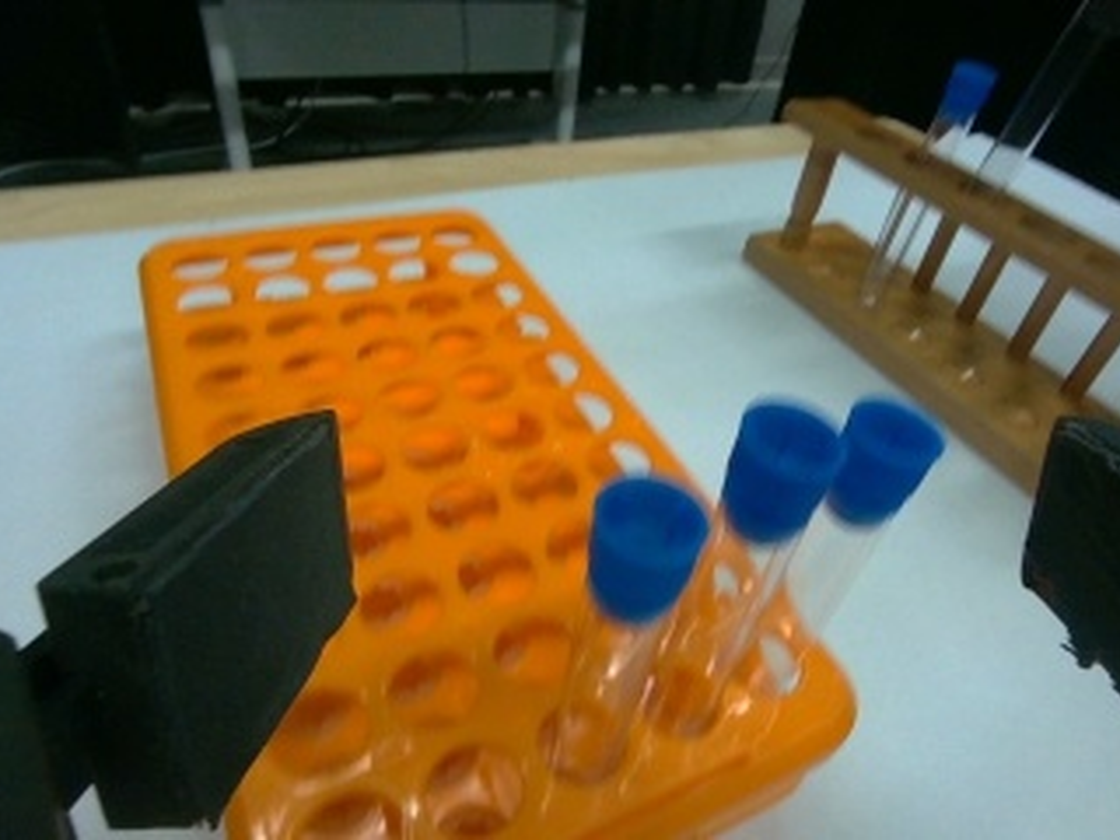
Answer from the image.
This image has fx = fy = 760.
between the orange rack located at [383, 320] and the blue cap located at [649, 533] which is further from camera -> the orange rack
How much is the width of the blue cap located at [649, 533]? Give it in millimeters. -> 13 mm
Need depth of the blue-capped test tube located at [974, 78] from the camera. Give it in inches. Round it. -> 11 in
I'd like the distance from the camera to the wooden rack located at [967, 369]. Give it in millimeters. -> 338 mm
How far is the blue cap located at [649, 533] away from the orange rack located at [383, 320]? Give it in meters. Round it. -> 0.17 m
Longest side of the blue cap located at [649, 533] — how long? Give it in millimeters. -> 20 mm
